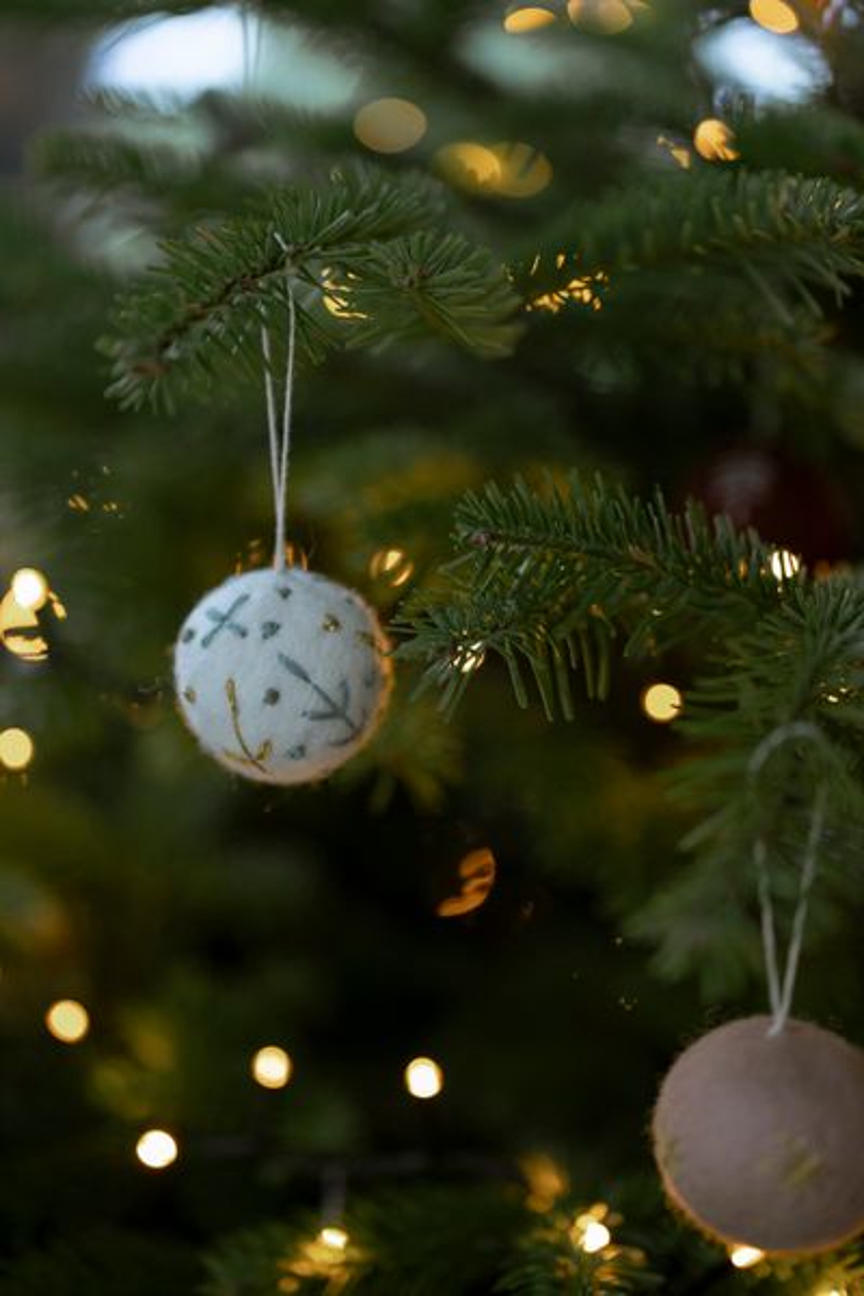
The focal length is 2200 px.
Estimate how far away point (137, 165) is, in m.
0.830
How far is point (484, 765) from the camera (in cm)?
83.4
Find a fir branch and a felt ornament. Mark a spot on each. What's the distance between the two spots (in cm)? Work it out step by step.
Fir branch: pixel (320, 264), depth ≈ 62.2 cm
Felt ornament: pixel (279, 646), depth ≈ 60.7 cm
Difference in the image plane ≈ 10.8 cm
Depth difference = 62.2 - 60.7 = 1.5 cm
Straight-line distance = sqrt(difference in the image plane^2 + depth difference^2) = sqrt(10.8^2 + 1.5^2) = 10.9 cm
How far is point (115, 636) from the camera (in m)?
0.835
